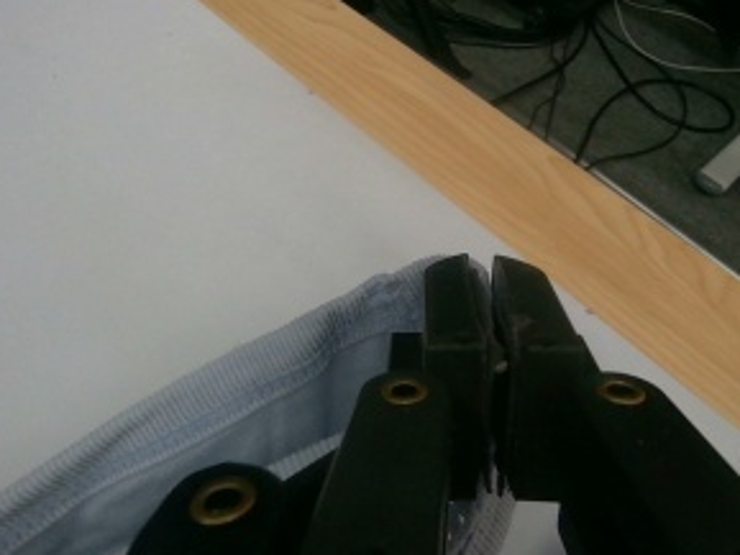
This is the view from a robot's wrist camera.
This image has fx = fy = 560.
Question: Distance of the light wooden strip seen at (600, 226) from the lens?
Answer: Roughly 308 mm

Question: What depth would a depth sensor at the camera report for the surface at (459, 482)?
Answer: Roughly 83 mm

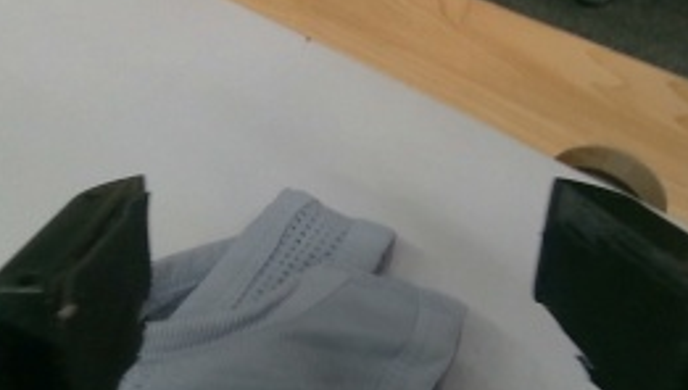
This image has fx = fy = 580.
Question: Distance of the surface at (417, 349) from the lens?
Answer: Roughly 194 mm

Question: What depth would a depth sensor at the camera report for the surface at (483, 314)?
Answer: Roughly 213 mm

